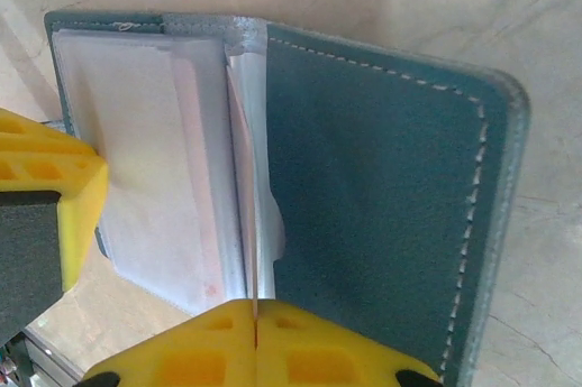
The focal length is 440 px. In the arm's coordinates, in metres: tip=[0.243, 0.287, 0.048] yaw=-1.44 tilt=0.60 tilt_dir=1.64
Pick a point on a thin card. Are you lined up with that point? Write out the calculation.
Thin card: at (255, 268)
Going straight down, the gripper lands at: (319, 251)
Gap right in the image: about -0.018 m
Gap up in the image: about -0.011 m
Image right, in the arm's axes = (cos(yaw), sin(yaw)) = (cos(-1.44), sin(-1.44)) = (0.130, -0.991)
Image up, in the arm's axes = (-sin(yaw), cos(yaw)) = (0.991, 0.130)
Move = gap right * image right + gap up * image up = -0.018 * (0.130, -0.991) + (-0.011) * (0.991, 0.130) = (-0.013, 0.016) m
New position = tip + move = (0.243, 0.287) + (-0.013, 0.016) = (0.230, 0.303) m
Distance to move = sqrt((-0.013)^2 + 0.016^2) = 0.021 m
Lined up (within 0.02 m)? 0.021 >= 0.02, so no
